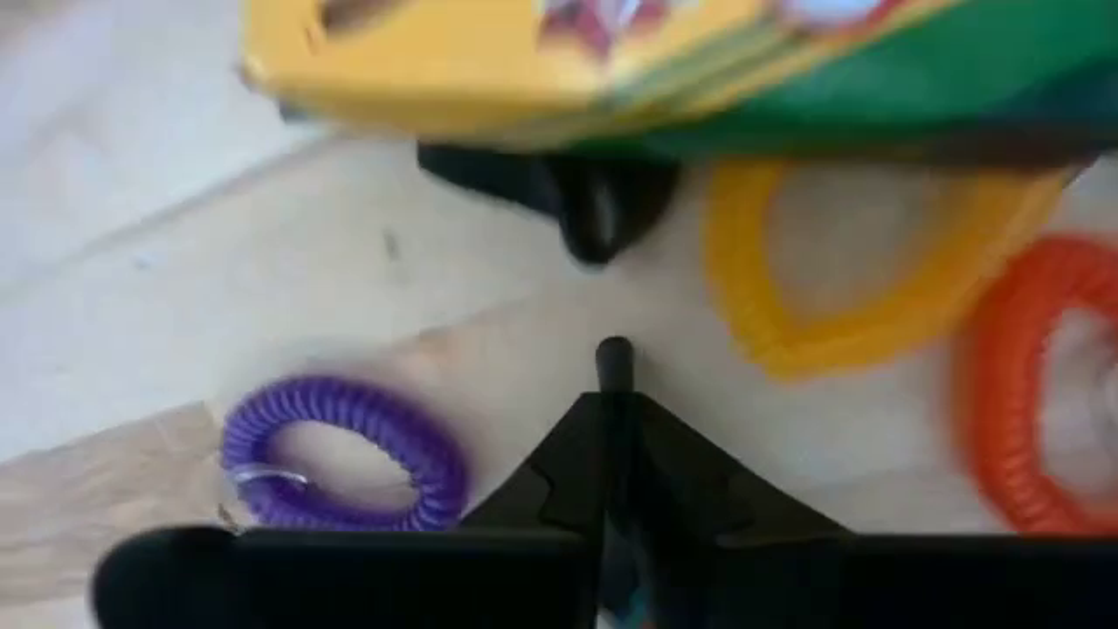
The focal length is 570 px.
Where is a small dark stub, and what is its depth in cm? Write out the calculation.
Position in the image: (612, 360)
Endpoints: (614, 336), (614, 392)
Apparent span = 392 - 336 = 56 px
Real span ≈ 1.0 cm
Distance = focal length · real span / apparent span = 570 · 1.0 / 56 = 10.2 cm
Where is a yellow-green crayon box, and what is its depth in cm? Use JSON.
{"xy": [697, 55], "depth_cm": 5.5}
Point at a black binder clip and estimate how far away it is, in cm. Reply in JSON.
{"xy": [577, 196], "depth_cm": 9.2}
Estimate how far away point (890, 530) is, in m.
0.108
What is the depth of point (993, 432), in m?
0.095
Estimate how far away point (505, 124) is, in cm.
6.8
